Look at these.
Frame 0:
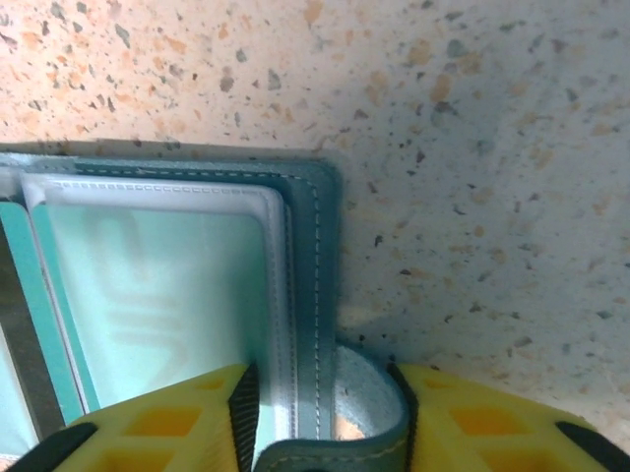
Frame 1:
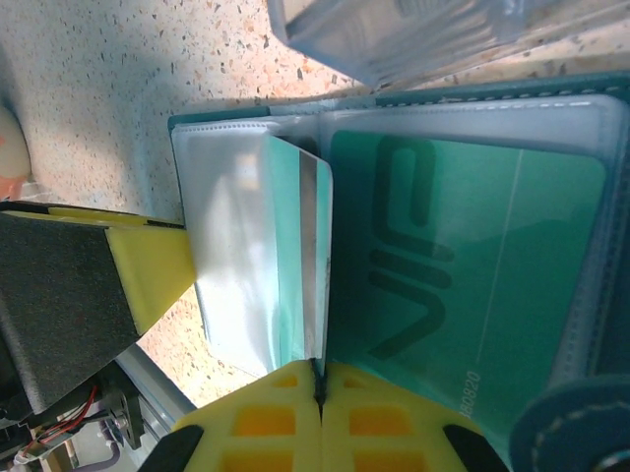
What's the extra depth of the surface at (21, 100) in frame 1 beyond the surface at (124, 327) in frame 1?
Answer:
8.7 inches.
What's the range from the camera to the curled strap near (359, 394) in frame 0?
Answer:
3.4 inches.
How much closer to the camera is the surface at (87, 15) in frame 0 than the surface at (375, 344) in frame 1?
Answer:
1.2 inches.
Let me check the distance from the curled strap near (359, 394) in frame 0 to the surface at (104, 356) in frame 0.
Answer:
2.6 inches.
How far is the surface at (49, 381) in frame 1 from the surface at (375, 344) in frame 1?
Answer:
3.7 inches.
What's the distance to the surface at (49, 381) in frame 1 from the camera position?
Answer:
4.4 inches.
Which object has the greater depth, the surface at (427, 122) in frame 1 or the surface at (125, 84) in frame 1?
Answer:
The surface at (125, 84) in frame 1.
